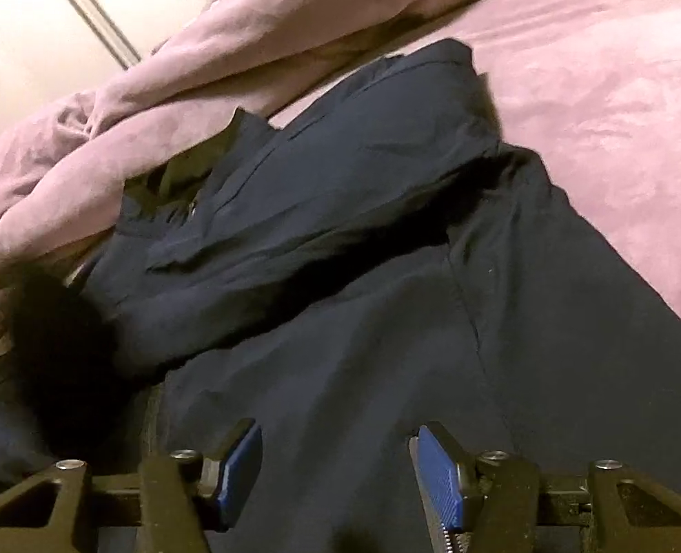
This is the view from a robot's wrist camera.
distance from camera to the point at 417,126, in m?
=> 0.323 metres
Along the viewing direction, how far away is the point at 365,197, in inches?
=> 12.1 inches
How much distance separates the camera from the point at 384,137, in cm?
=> 32.3 centimetres
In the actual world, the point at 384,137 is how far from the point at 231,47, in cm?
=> 37.1 centimetres
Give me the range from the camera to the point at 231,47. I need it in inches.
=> 23.3 inches
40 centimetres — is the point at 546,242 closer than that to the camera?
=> yes
